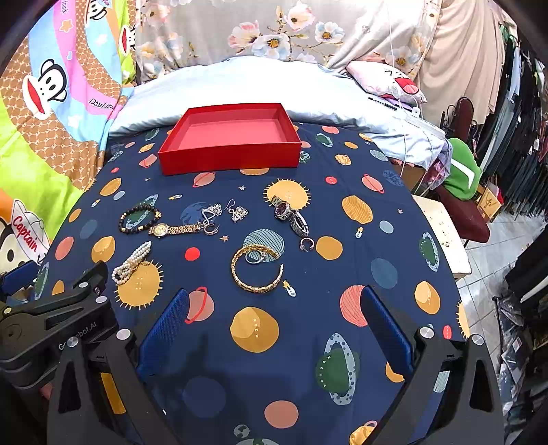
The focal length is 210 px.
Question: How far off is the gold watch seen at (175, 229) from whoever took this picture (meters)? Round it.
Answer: Around 0.26 m

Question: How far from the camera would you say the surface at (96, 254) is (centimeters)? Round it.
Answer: Around 22 cm

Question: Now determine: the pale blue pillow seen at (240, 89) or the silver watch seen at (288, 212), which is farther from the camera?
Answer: The pale blue pillow

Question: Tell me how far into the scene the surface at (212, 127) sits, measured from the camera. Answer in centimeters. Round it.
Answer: Around 46 cm

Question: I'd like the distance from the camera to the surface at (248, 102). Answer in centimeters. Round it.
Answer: Around 51 cm

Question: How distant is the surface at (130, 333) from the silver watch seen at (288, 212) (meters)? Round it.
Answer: Around 0.23 m

